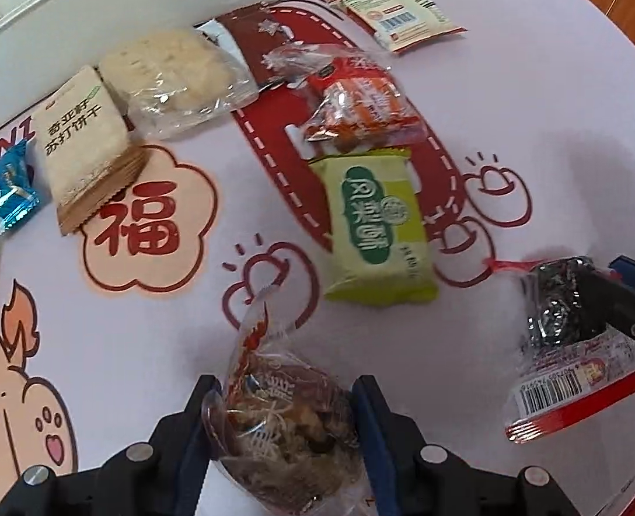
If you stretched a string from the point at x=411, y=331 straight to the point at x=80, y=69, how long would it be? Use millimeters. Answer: 287mm
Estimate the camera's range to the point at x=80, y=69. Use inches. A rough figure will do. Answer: 8in
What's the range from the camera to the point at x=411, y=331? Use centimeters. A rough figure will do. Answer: 15cm
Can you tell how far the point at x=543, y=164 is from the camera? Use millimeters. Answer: 186mm
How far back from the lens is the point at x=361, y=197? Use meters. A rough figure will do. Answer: 0.15m
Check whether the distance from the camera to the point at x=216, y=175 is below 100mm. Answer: no
